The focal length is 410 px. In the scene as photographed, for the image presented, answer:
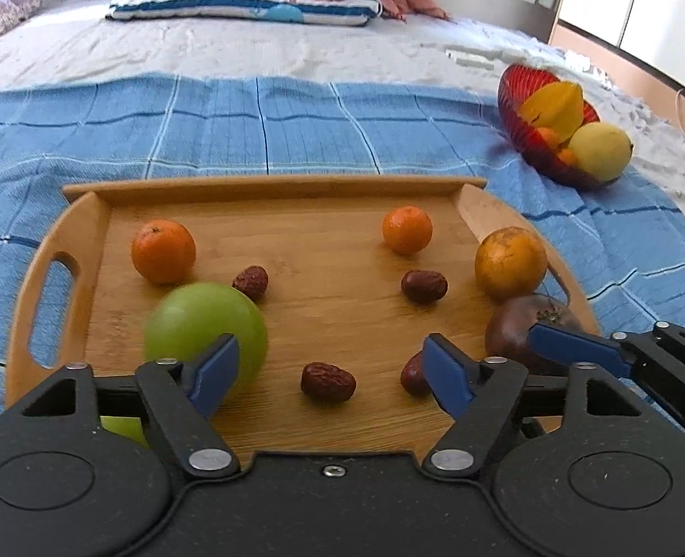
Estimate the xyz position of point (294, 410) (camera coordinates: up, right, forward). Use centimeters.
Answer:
(-7.1, -2.5, 21.1)

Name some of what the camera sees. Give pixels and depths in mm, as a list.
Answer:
- tangerine (163, 251): 231 mm
- folded blanket (247, 0): 798 mm
- cloth (281, 124): 424 mm
- bed (225, 47): 643 mm
- apple (203, 329): 173 mm

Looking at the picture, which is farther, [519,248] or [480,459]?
[519,248]

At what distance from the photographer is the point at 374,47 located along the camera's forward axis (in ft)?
2.517

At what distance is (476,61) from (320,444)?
88.4 cm

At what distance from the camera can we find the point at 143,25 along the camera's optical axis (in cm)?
73.0

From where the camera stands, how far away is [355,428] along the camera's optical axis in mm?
210

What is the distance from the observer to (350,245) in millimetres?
305

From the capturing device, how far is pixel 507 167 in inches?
17.61

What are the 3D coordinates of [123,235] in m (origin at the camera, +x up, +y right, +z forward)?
(0.028, -0.160, 0.271)

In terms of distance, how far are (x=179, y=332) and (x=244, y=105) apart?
356 mm

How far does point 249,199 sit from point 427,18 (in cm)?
122.7

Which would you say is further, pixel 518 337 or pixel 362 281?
pixel 362 281

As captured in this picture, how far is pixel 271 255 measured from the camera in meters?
0.285

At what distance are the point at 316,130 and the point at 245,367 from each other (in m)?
0.310

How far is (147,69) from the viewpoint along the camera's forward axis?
536mm

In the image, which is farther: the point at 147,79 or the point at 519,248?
the point at 147,79

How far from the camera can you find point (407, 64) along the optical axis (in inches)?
27.77
